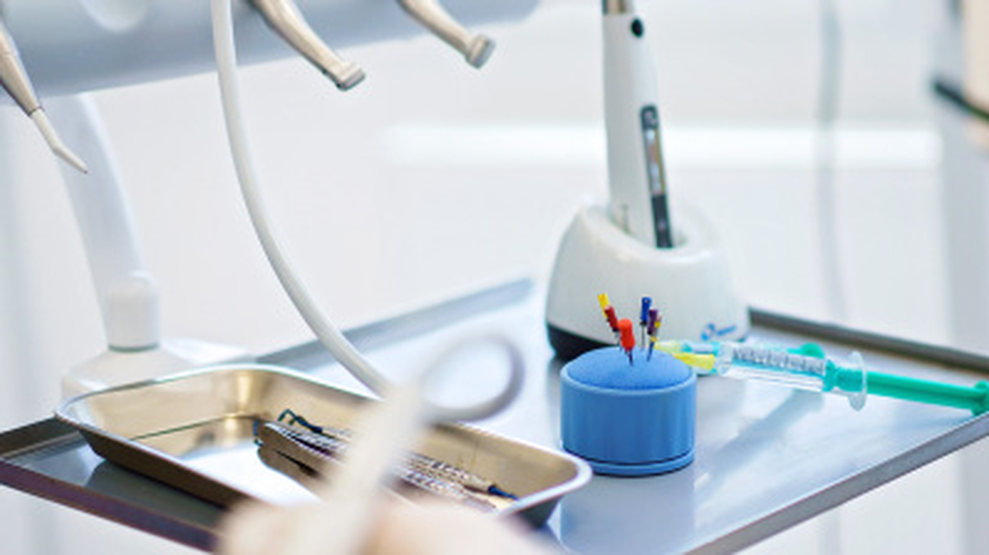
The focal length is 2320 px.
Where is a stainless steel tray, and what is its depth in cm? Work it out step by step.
Location: (256, 395)
Endpoints: (58, 410), (588, 474)
Size in pixels = sqrt((588 - 58)^2 + (474 - 410)^2) = 534 px
Physical size ≈ 20.0 cm
Depth = focal length * physical size / size in pixels = 2320 * 20.0 / 534 = 86.9 cm
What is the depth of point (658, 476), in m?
0.84
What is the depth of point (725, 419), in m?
0.90
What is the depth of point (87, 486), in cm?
82.3
